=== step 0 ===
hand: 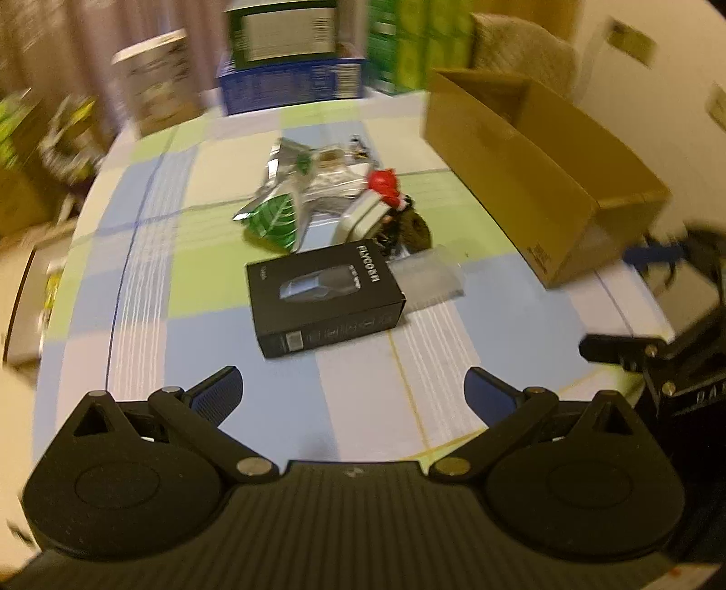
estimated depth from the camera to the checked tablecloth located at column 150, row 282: 34.3 centimeters.
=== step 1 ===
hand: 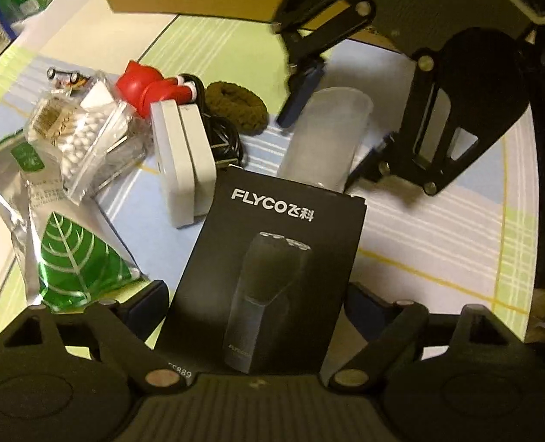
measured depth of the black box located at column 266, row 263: 14.4 centimeters.
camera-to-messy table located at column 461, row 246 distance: 20.2 centimeters.
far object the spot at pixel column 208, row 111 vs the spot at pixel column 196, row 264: The spot at pixel column 208, row 111.
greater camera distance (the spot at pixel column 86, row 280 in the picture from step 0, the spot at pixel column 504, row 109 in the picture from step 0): The spot at pixel column 504, row 109 in the picture from step 0.
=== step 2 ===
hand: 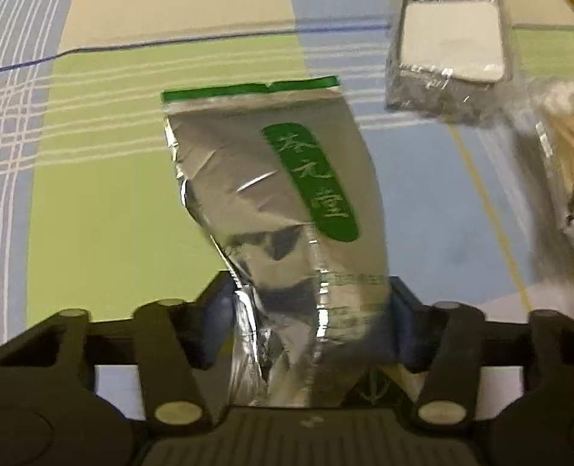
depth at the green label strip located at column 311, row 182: 14.7 centimeters.
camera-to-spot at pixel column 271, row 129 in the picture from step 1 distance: 23.4 centimeters.
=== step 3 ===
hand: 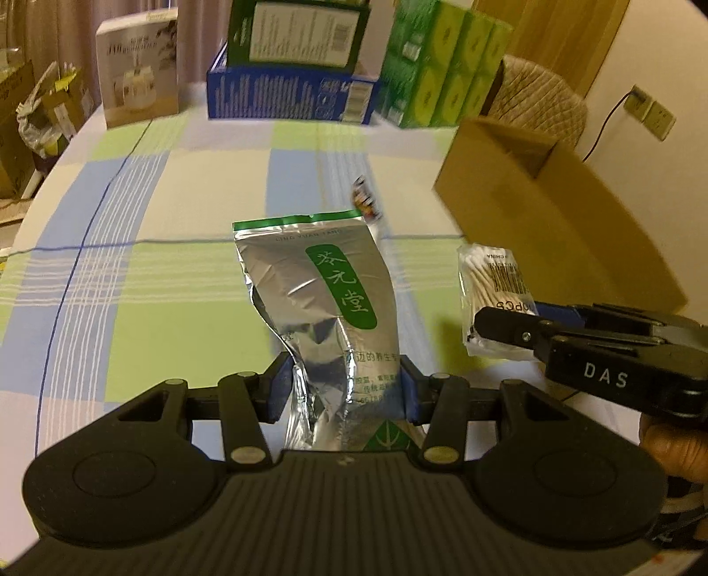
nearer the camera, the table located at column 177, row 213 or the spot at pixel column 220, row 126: The table located at column 177, row 213.
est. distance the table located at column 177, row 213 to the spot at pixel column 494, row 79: 72.9 centimeters.
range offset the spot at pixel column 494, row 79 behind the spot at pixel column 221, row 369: 36.7 centimeters.
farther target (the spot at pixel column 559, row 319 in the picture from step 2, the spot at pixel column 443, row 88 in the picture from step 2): The spot at pixel column 443, row 88 in the picture from step 2.
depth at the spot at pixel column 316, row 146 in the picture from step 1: 19.1 centimeters.
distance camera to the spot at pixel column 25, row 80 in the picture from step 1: 27.1 centimeters.
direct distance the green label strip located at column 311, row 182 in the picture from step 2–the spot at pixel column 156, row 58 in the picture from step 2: 14.2 centimeters.
